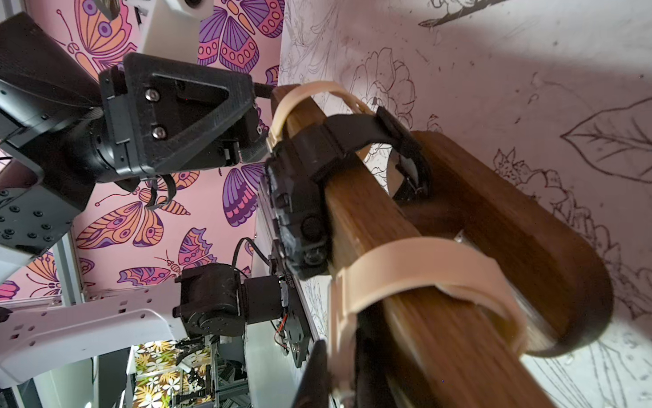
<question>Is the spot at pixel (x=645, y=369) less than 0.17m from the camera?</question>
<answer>Yes.</answer>
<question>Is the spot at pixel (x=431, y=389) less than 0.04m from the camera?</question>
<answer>No.</answer>
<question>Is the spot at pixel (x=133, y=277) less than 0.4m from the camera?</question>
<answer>No.</answer>
